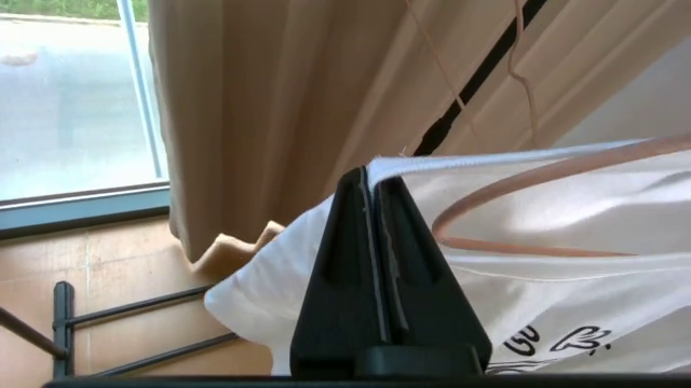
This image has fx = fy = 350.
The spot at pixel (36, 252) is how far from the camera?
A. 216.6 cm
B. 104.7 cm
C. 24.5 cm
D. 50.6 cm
B
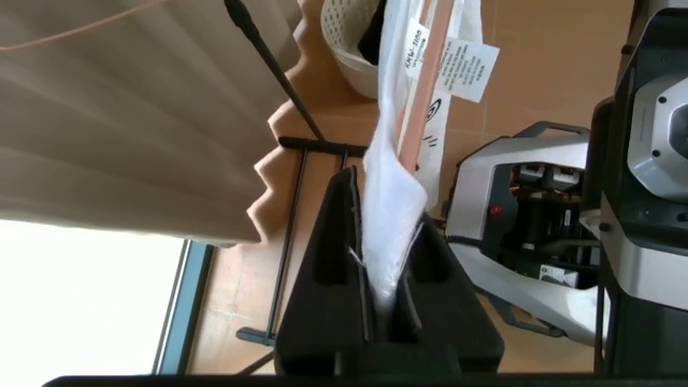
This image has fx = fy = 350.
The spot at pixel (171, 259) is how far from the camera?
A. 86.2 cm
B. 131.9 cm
B
